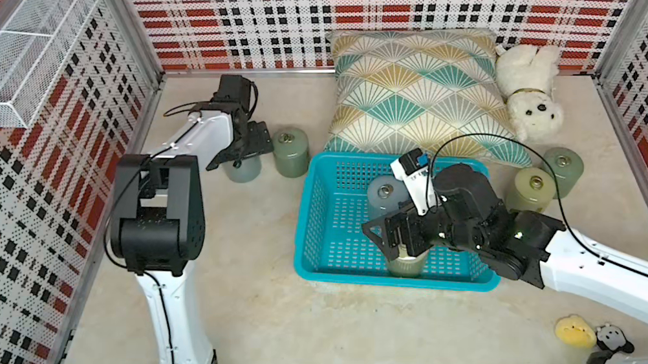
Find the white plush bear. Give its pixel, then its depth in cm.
(527, 77), 110.3 cm
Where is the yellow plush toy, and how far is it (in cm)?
(573, 328), 81.1 cm
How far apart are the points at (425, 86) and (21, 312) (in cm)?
82.3
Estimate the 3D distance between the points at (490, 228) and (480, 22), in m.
0.708
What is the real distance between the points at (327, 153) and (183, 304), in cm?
43.1
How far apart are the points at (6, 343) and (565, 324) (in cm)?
92.3
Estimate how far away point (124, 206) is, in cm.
55.4
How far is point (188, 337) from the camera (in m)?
0.616
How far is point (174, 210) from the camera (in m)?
0.550
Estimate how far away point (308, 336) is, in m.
0.835
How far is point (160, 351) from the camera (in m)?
0.619
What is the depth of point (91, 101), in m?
1.004
